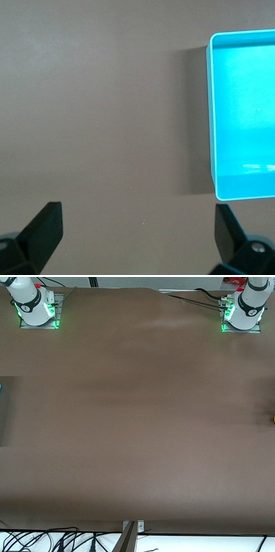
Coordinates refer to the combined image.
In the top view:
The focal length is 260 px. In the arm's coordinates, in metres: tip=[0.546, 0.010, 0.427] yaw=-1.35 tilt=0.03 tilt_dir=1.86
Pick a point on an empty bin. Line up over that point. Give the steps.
Empty bin: pixel (211, 120)
Spot straight below the gripper: (157, 118)
Error right in the picture ≈ 0.116 m
Error up in the picture ≈ -0.001 m
Picture right, in the arm's axes = (cos(yaw), sin(yaw)) = (cos(-1.35), sin(-1.35)) = (0.219, -0.976)
Picture up, in the arm's axes = (-sin(yaw), cos(yaw)) = (0.976, 0.219)
Move = error right × picture right + error up × picture up = 0.116 × (0.219, -0.976) + (-0.001) × (0.976, 0.219) = (0.024, -0.113) m
Target = tip + move = (0.546, 0.010) + (0.024, -0.113) = (0.570, -0.103) m
Length of the move = √(0.024² + (-0.113)²) = 0.116 m
Already lined up (within 0.02 m)? 0.116 ≥ 0.02, so no
